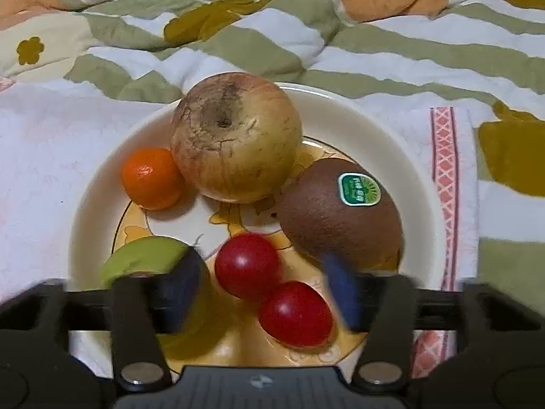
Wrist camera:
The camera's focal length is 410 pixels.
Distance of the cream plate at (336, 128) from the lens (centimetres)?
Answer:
It's roughly 25.1 centimetres from the lens.
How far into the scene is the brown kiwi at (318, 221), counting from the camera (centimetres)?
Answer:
19.0 centimetres from the camera.
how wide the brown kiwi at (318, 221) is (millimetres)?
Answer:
It measures about 60 millimetres.
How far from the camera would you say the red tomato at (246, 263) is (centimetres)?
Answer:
It's about 17.0 centimetres away.
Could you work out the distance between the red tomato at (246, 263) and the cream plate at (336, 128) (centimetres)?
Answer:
My estimate is 11.6 centimetres.
